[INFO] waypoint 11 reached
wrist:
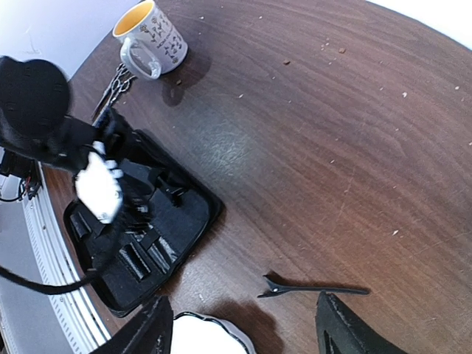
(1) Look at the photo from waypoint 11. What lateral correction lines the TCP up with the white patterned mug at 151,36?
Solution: left by 0.143 metres
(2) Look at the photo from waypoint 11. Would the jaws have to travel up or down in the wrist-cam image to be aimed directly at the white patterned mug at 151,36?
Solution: up
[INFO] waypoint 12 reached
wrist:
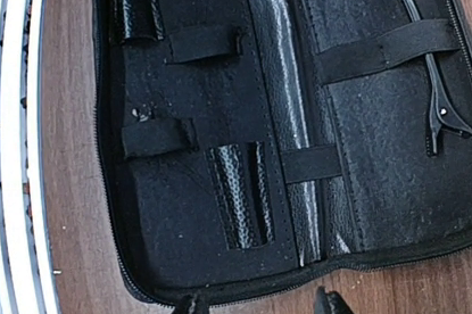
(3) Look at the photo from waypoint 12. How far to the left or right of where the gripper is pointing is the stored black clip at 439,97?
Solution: right by 0.092 metres
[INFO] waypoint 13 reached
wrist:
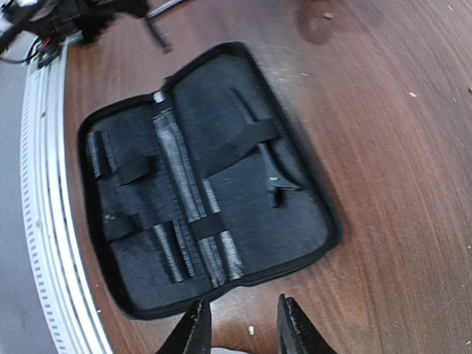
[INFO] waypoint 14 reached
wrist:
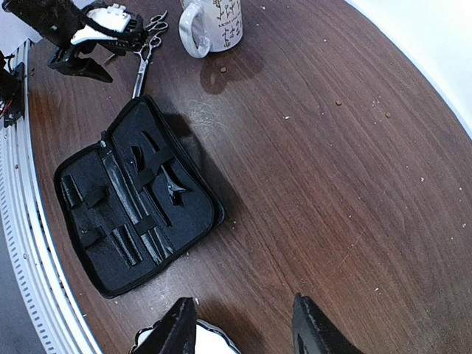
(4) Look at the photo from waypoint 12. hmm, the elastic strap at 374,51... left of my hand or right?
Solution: right
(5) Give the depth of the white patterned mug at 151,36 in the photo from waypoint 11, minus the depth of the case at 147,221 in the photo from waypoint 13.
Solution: 0.120 metres
